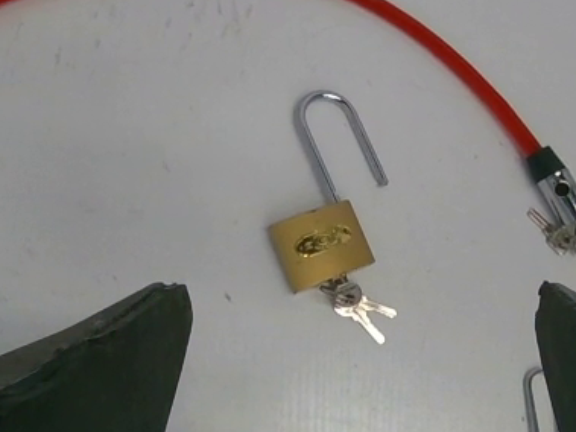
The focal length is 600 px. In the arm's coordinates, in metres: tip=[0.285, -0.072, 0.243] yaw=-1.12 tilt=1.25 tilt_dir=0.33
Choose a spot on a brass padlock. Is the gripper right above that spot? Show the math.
Brass padlock: pixel (324, 245)
Where the gripper would land: (236, 376)
Offset right in the picture ≈ 0.046 m
Offset up in the picture ≈ 0.079 m
Picture right, in the arm's axes = (cos(yaw), sin(yaw)) = (cos(-1.12), sin(-1.12)) = (0.436, -0.900)
Picture up, in the arm's axes = (-sin(yaw), cos(yaw)) = (0.900, 0.436)
Move = offset right * picture right + offset up * picture up = 0.046 * (0.436, -0.900) + 0.079 * (0.900, 0.436) = (0.091, -0.007) m
Goal = tip + move = (0.285, -0.072) + (0.091, -0.007) = (0.376, -0.079) m
Length of the move = sqrt(0.091^2 + (-0.007)^2) = 0.091 m
Lined up (within 0.02 m)? 0.091 >= 0.02, so no
